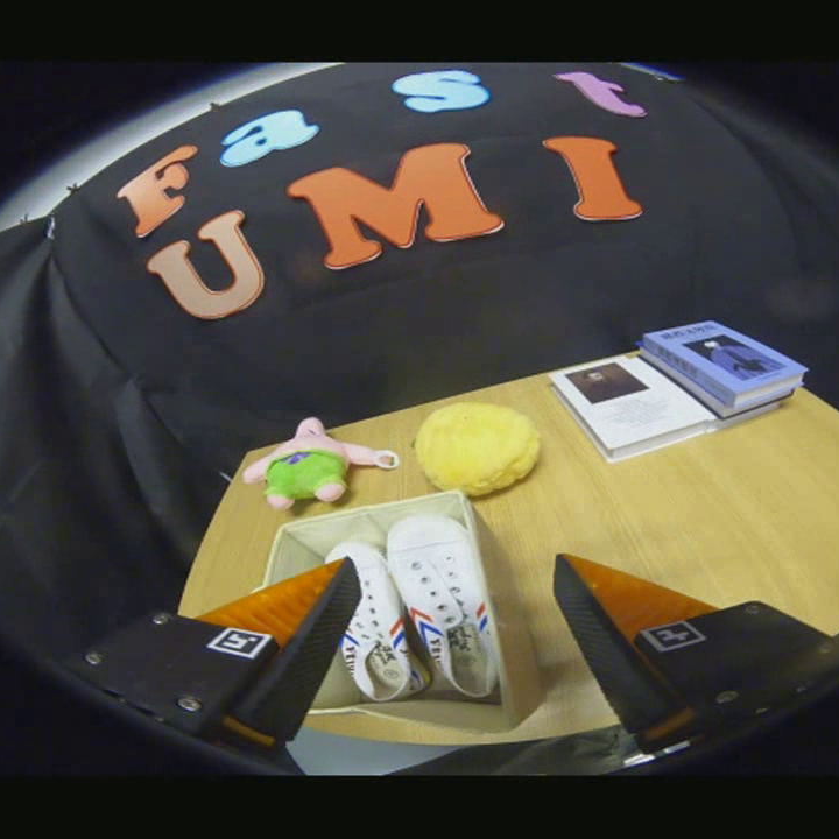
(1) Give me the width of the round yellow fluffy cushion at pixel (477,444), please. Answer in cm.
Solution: 16.8 cm
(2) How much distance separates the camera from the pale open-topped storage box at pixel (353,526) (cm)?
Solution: 32.7 cm
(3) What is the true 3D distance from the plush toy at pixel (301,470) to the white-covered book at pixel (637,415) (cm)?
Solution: 51.4 cm
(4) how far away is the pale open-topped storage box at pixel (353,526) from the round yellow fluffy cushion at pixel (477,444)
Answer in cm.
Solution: 19.8 cm
